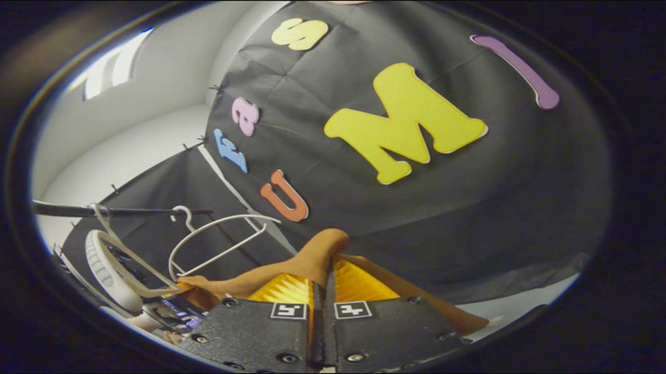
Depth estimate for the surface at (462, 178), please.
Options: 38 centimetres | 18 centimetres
38 centimetres
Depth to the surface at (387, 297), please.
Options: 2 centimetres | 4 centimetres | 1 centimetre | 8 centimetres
8 centimetres
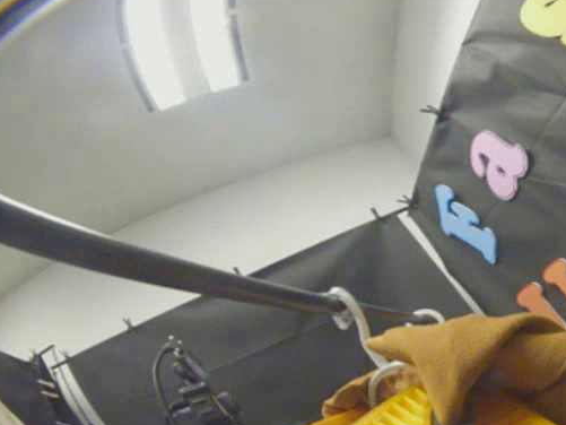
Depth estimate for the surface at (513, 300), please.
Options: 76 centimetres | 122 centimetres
76 centimetres
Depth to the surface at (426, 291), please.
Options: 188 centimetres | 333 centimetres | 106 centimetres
106 centimetres
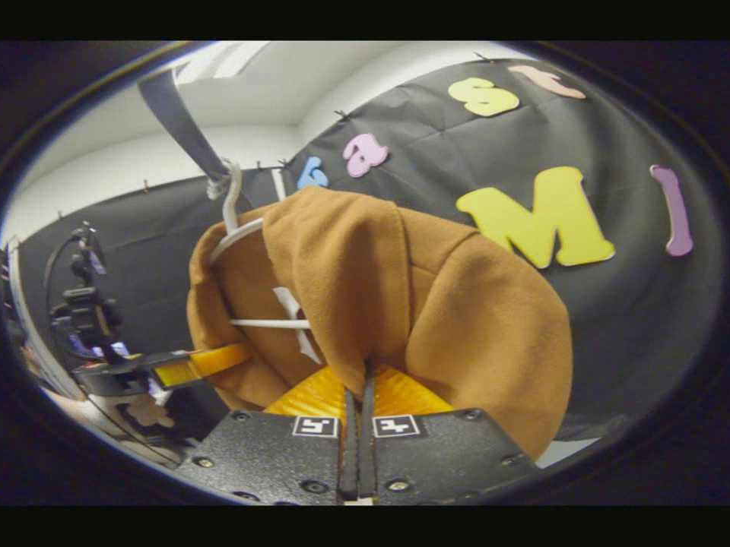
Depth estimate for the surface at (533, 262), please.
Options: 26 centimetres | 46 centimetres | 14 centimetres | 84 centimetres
46 centimetres
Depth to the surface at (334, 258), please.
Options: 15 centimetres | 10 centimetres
10 centimetres
